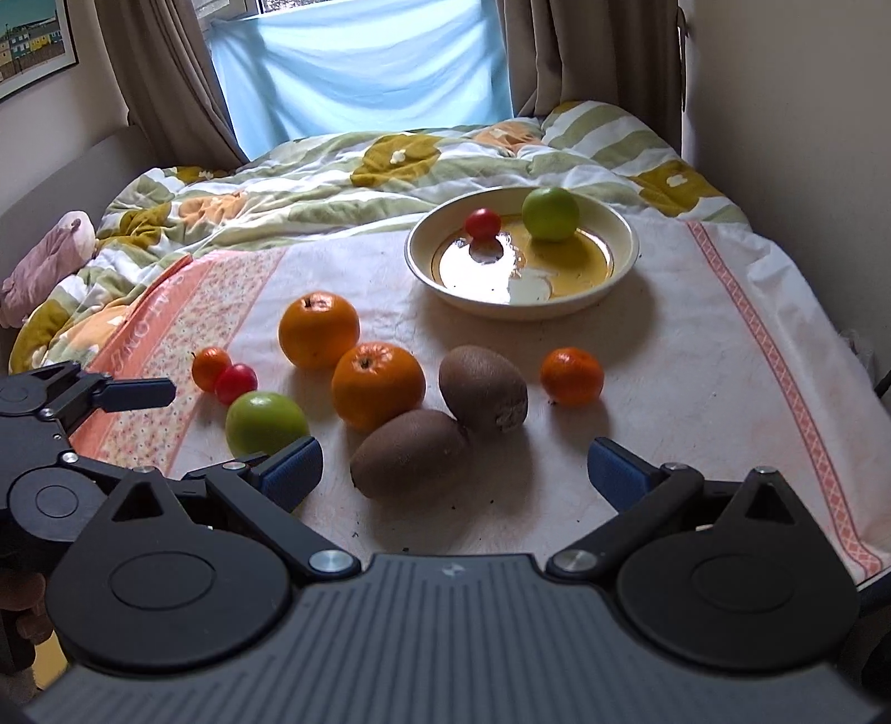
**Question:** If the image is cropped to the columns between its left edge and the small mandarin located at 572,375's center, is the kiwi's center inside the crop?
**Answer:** yes

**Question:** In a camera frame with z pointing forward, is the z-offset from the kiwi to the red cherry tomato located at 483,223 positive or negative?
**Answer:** positive

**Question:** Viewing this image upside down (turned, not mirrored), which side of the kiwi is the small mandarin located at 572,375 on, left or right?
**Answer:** left

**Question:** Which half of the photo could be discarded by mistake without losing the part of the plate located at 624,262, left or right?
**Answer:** left

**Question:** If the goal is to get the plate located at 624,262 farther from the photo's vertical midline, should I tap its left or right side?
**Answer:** left

